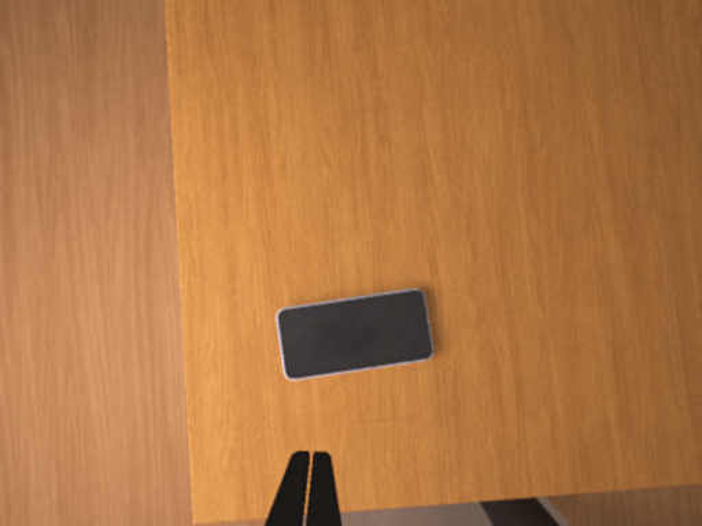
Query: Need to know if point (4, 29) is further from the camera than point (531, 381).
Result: yes
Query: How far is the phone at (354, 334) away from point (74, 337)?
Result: 995 millimeters
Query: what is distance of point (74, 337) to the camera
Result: 1023 millimeters
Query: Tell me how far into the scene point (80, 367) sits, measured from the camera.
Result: 1019 millimeters
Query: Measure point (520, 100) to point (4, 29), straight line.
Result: 1426 millimeters
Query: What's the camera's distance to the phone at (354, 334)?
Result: 384 millimeters
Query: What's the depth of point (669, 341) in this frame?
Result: 391 millimeters
